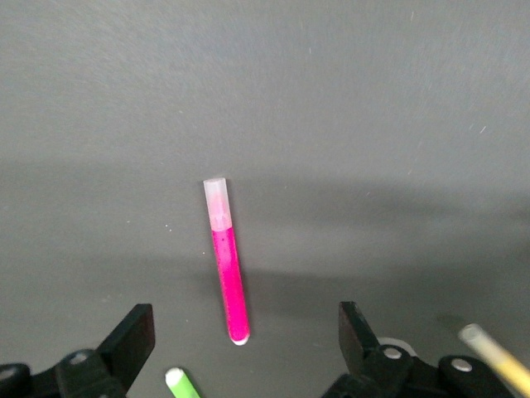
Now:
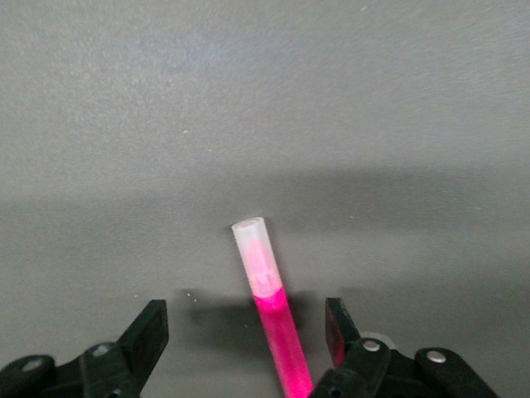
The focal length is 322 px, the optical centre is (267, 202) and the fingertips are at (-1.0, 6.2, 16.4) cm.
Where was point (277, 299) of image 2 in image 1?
[227, 235]
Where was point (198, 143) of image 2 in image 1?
[188, 121]
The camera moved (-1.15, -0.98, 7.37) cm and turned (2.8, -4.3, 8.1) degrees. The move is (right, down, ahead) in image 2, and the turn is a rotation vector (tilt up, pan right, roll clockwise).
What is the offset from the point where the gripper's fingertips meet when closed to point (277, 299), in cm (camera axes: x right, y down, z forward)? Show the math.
In image 1: (227, 235)
Lens distortion: small
Corrected for the turn = (227, 235) rotated by (-2.8, 4.3, -8.1) degrees = (257, 254)
Disparity in y = 254 - 299 = -45 px
Pixels from centre = 254 - 202 = 52 px
Depth = (focal length * move down - pixels from centre * move ahead) / disparity = (322 * (-0.98) - 52 * 7.37) / (-45) = (-315.56 - 383.24) / (-45) = -698.8 / (-45) = 15.5 cm
Right of the camera = (x - centre x) * depth / focal length = (277 - 267) * 15.5 / 322 = 0.5 cm
Down from the camera = (y - centre y) * depth / focal length = (299 - 202) * 15.5 / 322 = 4.7 cm
Offset = (right, down, depth) - fingertips = (0.5, 4.7, 15.5) - (-1.0, 6.2, 16.4) = (1.5, -1.5, -0.9) cm
Between the fingers? maybe
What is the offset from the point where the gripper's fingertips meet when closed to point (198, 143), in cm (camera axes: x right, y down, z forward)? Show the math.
In image 1: (188, 121)
Lens distortion: small
Corrected for the turn = (188, 121) rotated by (-2.8, 4.3, -8.1) degrees = (205, 149)
Disparity in x = 205 - 198 = 7 px, too small to triangulate
Depth by eye ~ 14.8 cm
Right of the camera = (x - centre x) * depth / focal length = (198 - 267) * 14.8 / 322 = -3.2 cm
Down from the camera = (y - centre y) * depth / focal length = (143 - 202) * 14.8 / 322 = -2.7 cm
Offset = (right, down, depth) - fingertips = (-3.2, -2.7, 14.8) - (-1.0, 6.2, 16.4) = (-2.2, -8.9, -1.6) cm
Between the fingers? no
